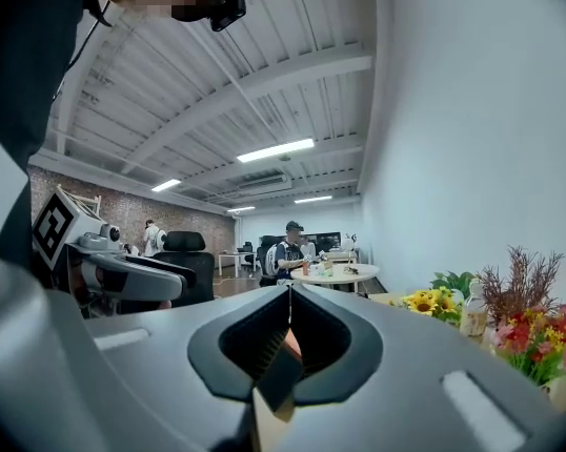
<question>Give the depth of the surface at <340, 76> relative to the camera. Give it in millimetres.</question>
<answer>1378 mm</answer>
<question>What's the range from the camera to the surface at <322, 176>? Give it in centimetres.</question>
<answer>438.5 cm</answer>
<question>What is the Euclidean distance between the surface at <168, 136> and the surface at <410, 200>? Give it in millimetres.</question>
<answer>3337 mm</answer>
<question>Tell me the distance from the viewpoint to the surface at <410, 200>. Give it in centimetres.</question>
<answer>136.5 cm</answer>
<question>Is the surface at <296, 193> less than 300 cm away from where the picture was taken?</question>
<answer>Nope</answer>
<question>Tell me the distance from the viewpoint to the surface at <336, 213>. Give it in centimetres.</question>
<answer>473.6 cm</answer>
